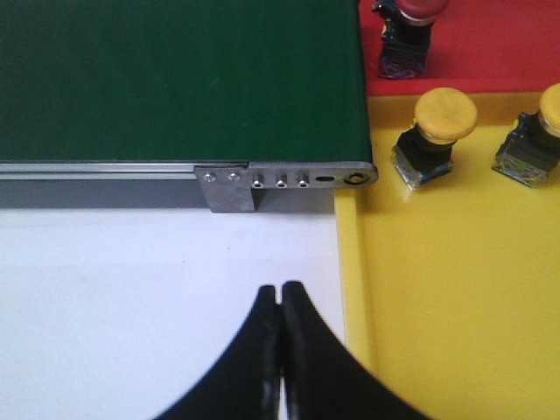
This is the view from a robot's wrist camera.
Estimate how far from the lens point (233, 101) is. In cm, please. Just the number.
29
Estimate the distance between the camera and point (95, 115). In cm, please. Just the number.
28
how far away is point (221, 233) from the camera in this shot
In cm, please. Just the number.
32
Need depth of point (384, 352) from the camera. In cm, please. Just the number.
28
Is point (207, 390) further away from the camera than point (222, 25)?
No.
